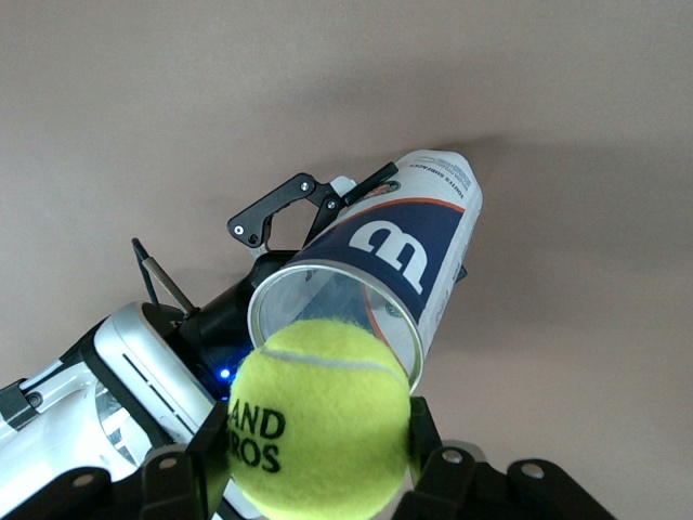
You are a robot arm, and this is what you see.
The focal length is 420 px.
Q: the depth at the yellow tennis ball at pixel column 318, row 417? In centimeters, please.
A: 11.9 cm.
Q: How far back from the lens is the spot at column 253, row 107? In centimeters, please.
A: 37.2 cm.
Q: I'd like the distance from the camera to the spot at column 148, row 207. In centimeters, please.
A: 48.8 cm.
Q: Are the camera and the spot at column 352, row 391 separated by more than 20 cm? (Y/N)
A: N.
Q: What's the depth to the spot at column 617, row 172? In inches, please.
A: 11.3 in.
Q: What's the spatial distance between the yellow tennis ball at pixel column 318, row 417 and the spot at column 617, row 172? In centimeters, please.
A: 27.7 cm.
